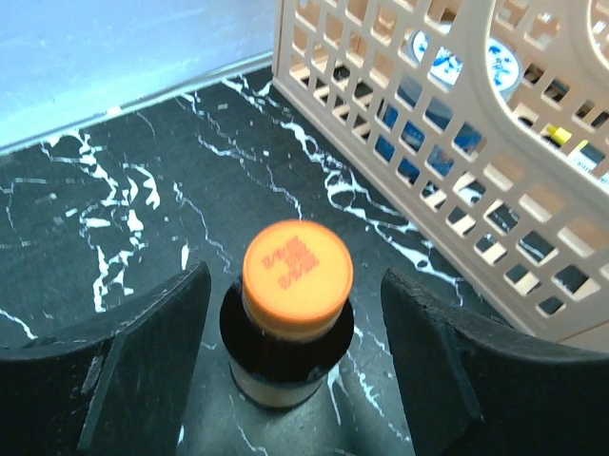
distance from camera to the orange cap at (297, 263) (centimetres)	9.5
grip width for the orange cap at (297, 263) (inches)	1.1
